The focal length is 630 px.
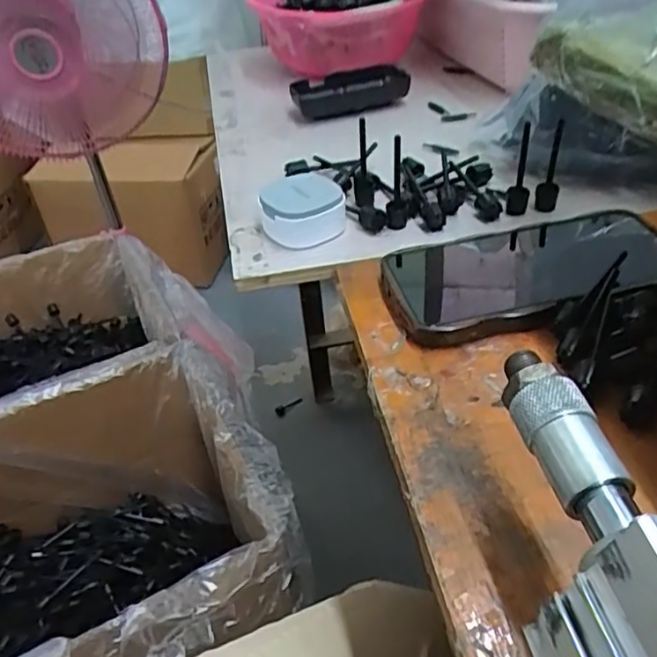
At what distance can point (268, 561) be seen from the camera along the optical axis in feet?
1.736

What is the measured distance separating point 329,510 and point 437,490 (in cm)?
78.6

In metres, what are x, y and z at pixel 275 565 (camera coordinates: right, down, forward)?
(-0.045, 0.200, 0.535)

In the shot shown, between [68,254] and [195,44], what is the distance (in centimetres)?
73.1

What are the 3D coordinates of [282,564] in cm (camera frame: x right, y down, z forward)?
(-4.0, 20.4, 54.8)

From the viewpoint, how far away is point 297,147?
555 mm

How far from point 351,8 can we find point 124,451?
55.5 centimetres

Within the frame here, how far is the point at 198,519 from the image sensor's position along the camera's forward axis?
2.857 ft

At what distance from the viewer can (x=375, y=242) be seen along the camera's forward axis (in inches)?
16.74

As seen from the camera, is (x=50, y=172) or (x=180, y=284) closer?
(x=180, y=284)

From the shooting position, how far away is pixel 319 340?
118.0 centimetres

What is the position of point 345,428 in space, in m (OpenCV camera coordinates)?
(0.033, 0.194, 1.228)

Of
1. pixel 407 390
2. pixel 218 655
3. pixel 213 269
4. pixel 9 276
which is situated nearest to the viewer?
pixel 407 390

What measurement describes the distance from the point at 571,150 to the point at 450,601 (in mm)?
329

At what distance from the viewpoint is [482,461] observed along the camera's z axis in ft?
0.907

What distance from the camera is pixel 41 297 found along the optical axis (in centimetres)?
98.3

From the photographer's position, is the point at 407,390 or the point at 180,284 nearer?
the point at 407,390

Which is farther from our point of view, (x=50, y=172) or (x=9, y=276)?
(x=50, y=172)

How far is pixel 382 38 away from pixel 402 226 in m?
0.300

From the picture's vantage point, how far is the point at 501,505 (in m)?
0.258

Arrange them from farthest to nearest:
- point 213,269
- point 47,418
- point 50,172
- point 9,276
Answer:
point 213,269
point 50,172
point 9,276
point 47,418

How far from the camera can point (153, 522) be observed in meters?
0.818

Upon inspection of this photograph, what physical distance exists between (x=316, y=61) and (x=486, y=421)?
1.462 ft
